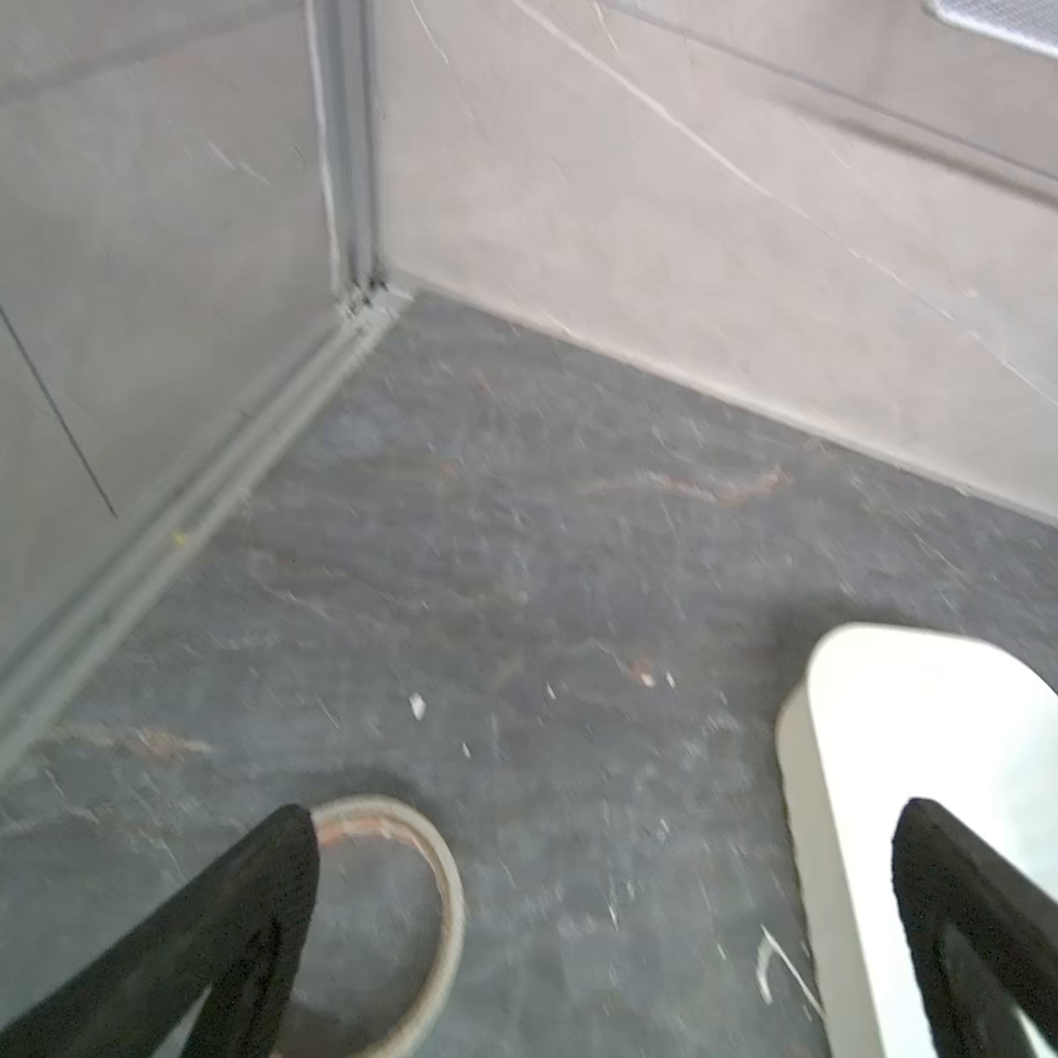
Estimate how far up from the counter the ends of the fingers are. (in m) 0.212
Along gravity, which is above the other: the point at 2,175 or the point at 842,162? point at 842,162
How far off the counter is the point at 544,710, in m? 0.000
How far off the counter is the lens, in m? 0.315
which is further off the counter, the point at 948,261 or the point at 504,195 point at 948,261
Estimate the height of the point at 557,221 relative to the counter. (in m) 0.089
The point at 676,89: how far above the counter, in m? 0.194
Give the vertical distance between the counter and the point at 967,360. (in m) 0.096
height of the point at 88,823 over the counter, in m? 0.000
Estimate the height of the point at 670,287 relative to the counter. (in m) 0.072
